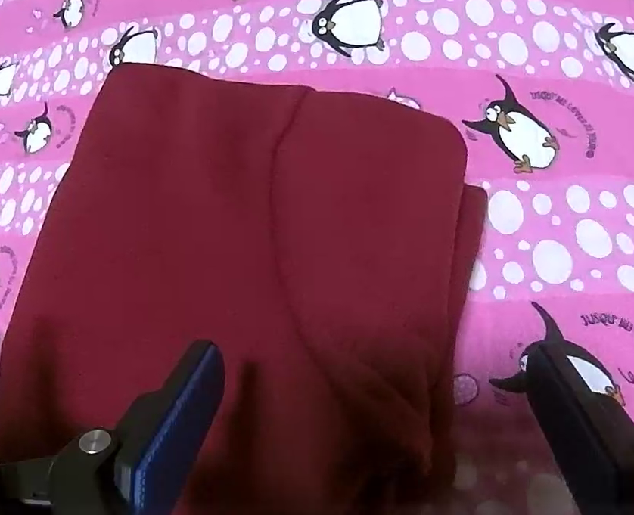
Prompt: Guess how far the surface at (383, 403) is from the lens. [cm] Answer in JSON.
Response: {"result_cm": 13.1}

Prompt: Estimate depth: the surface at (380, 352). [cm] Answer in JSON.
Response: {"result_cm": 14.1}

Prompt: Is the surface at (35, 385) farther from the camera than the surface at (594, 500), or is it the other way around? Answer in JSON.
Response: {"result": "surface at (35, 385)"}

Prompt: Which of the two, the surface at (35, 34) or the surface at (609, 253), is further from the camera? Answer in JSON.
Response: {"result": "surface at (35, 34)"}

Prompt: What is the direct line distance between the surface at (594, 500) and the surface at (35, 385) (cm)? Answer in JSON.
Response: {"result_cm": 18.9}

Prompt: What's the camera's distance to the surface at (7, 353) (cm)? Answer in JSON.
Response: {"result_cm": 16.7}

